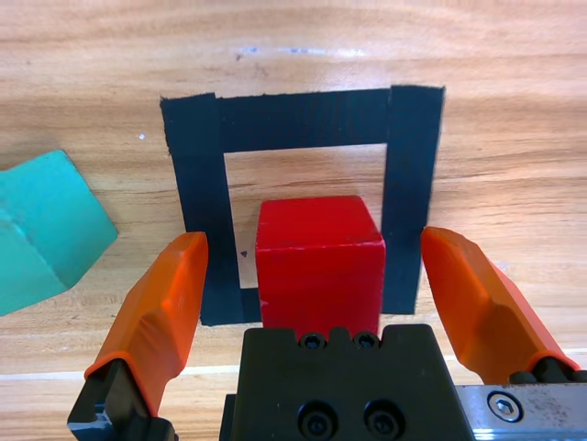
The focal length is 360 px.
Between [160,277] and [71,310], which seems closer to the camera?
[160,277]

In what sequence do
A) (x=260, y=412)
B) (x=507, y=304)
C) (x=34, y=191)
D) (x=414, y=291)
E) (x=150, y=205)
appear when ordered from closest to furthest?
(x=260, y=412), (x=507, y=304), (x=34, y=191), (x=150, y=205), (x=414, y=291)

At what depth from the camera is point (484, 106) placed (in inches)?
5.18

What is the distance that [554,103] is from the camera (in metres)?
0.132

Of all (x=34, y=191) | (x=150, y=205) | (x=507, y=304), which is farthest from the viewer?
(x=150, y=205)

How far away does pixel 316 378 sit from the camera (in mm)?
69

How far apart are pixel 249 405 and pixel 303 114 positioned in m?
0.100

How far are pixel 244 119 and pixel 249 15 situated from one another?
1.34 inches

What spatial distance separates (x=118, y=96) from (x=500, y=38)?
0.441 feet

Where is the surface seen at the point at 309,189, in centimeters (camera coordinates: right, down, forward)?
(0.7, -1.3, 14.4)

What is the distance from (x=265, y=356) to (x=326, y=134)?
0.088m

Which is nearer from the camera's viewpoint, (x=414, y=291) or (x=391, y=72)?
(x=391, y=72)

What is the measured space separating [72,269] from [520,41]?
0.557 ft

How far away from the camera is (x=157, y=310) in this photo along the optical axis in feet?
0.307

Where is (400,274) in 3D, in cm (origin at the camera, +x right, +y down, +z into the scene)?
(4.8, 2.3, 16.2)

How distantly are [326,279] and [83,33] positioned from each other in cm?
11.4

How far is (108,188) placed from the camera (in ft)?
0.466

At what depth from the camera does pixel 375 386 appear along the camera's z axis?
0.219ft

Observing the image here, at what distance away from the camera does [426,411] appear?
62mm

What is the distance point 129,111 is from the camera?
0.130 metres

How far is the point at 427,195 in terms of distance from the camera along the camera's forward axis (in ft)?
0.480

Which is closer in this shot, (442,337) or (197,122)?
(197,122)

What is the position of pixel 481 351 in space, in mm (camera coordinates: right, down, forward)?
(52, 35, 99)
